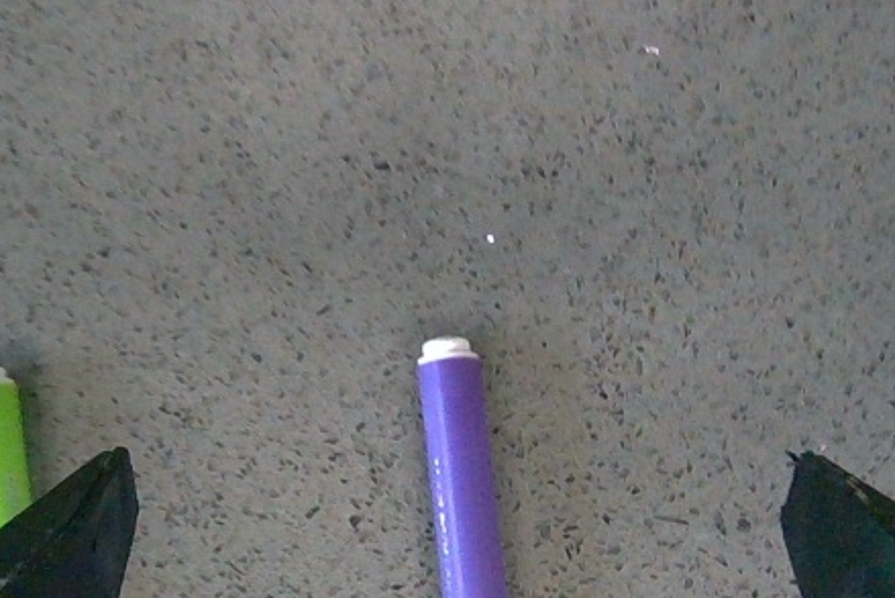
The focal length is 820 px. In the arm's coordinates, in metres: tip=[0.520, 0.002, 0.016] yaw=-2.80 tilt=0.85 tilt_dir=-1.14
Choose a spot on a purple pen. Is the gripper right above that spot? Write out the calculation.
Purple pen: at (471, 568)
Spot straight below the gripper: (448, 531)
Offset right in the image ≈ 0.006 m
Offset up in the image ≈ -0.008 m
Image right, in the arm's axes = (cos(yaw), sin(yaw)) = (cos(-2.80), sin(-2.80)) = (-0.942, -0.335)
Image up, in the arm's axes = (-sin(yaw), cos(yaw)) = (0.335, -0.942)
Move = offset right * image right + offset up * image up = 0.006 * (-0.942, -0.335) + (-0.008) * (0.335, -0.942) = (-0.008, 0.006) m
Goal = tip + move = (0.520, 0.002) + (-0.008, 0.006) = (0.512, 0.008) m
Distance to move = sqrt((-0.008)^2 + 0.006^2) = 0.010 m
Lined up (within 0.02 m)? 0.010 < 0.02, so yes
